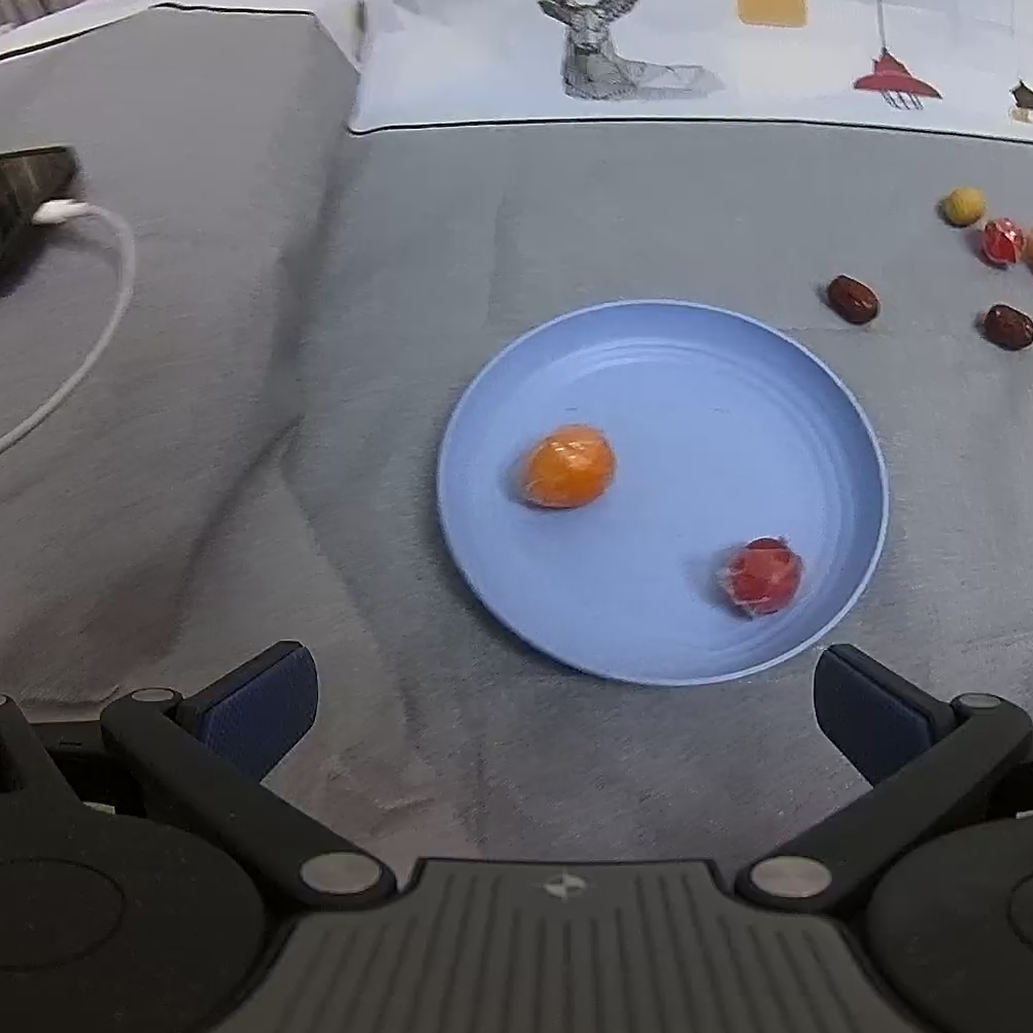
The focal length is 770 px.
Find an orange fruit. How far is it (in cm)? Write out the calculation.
Pixel: (573, 461)
Edge pixels: (526, 463), (614, 469)
Size in the image = √((614 - 526)² + (469 - 463)²) = 88 px
Physical size ≈ 3.8 cm
Distance from the camera = focal length × physical size / size in the image = 770 × 3.8 / 88 = 33.2 cm
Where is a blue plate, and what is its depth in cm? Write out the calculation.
Pixel: (738, 439)
Edge pixels: (438, 479), (887, 507)
Size in the image = √((887 - 438)² + (507 - 479)²) = 450 px
Physical size ≈ 19.8 cm
Distance from the camera = focal length × physical size / size in the image = 770 × 19.8 / 450 = 33.9 cm
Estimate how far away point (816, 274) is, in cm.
42.8
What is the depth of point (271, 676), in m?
0.117
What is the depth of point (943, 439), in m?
0.361
